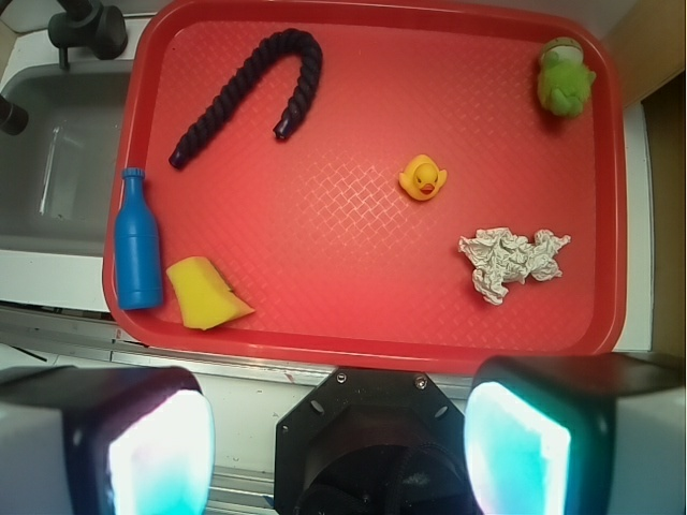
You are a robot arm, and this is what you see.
The spot at pixel (171, 150) is at a depth of 11.7 in.
The bottle at (135, 246) has a depth from the camera of 10.5 in.
The camera sees the spot at pixel (246, 490) at a depth of 10.7 in.
The distance between the lens and the spot at pixel (608, 49) is 11.2 in.
In this image, the depth of the spot at pixel (111, 248) is roughly 11.0 in.
In this image, the depth of the spot at pixel (253, 370) is roughly 11.0 in.
From where the picture was taken, the spot at pixel (592, 343) is about 10.4 in away.
